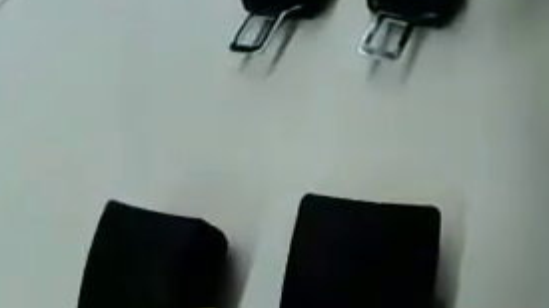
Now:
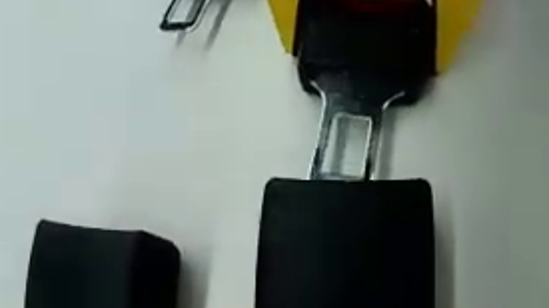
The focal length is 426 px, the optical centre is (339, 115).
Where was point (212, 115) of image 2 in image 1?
[269, 129]
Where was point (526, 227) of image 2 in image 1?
[533, 257]
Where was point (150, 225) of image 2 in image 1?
[207, 214]
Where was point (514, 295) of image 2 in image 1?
out of view
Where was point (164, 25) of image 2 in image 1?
[233, 46]
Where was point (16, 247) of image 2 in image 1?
[75, 222]
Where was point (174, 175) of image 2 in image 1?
[230, 177]
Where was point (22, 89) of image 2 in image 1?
[95, 84]
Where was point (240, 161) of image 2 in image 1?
[290, 171]
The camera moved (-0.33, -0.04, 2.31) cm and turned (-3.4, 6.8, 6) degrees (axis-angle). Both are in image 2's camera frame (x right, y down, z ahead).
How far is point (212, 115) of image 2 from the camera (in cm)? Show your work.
In image 1: (269, 129)
Lens distortion: small
Corrected for the turn = (269, 129) rotated by (3.4, -6.8, -6) degrees = (217, 114)
Parallax in x = 217 - 212 = 5 px, too small to triangulate
Estimated depth ≈ 17.4 cm
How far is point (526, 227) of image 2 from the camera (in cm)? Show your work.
In image 1: (533, 257)
Lens distortion: too large to triangulate
Estimated depth ≈ 14.1 cm
